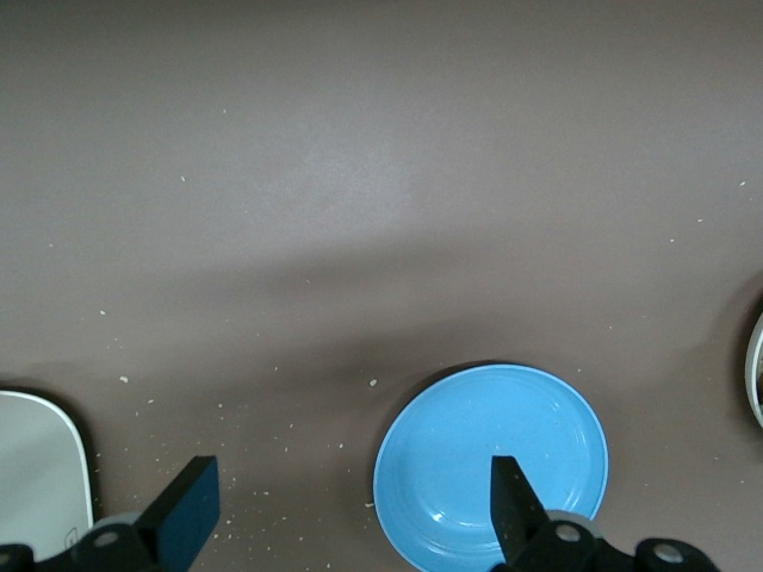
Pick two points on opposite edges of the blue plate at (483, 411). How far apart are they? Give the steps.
Physical size ≈ 19.9 cm
Edge pixels: (379, 520), (592, 409)
Size in pixels = √((592 − 379)² + (520 − 409)²) = 240 px
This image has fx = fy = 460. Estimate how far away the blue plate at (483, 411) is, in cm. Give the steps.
Distance = focal length × physical size / size in pixels = 460 × 19.9 / 240 = 38.1 cm
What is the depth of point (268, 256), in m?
0.359
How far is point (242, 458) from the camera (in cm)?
38.2
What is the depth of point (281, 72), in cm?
34.0
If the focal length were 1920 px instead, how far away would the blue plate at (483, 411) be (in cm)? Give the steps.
Distance = focal length × physical size / size in pixels = 1920 × 19.9 / 240 = 159.2 cm
